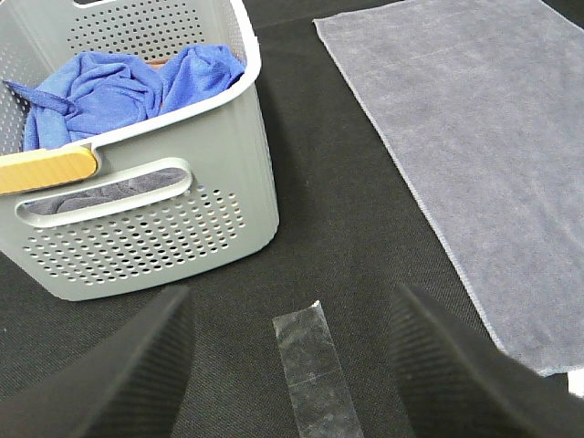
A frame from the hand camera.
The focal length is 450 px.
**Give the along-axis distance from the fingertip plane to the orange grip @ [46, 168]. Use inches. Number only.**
6.7

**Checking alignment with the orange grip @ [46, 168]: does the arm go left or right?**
left

